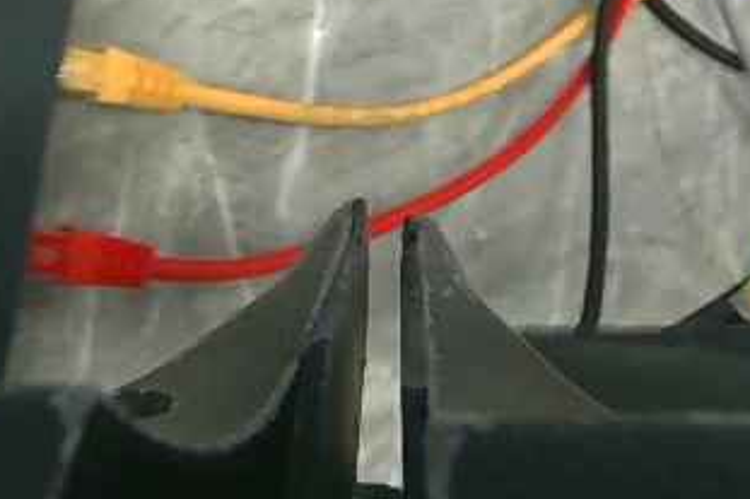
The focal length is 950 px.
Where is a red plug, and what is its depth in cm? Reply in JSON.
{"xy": [78, 259], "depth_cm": 21.9}
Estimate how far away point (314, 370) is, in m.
0.09
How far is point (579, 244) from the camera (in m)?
0.37
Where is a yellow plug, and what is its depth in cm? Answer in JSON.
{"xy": [95, 73], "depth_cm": 22.2}
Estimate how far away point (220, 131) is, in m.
0.26
